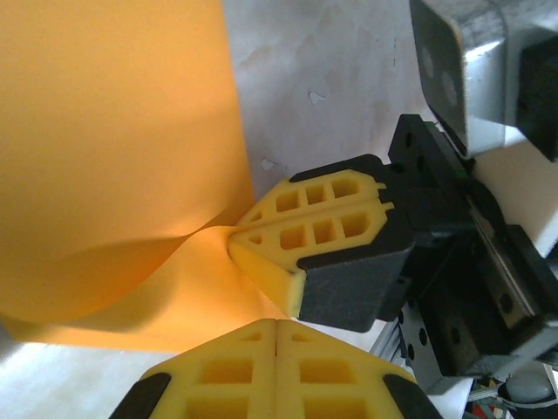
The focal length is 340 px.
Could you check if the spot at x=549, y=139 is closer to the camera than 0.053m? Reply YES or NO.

NO.

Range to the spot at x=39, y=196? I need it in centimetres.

~9.1cm.

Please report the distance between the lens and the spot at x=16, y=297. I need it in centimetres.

~9.0cm.

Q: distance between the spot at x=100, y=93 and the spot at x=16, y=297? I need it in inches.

~2.4in.

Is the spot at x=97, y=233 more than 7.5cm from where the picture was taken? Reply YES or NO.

YES.

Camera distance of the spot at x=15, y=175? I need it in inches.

~3.4in.

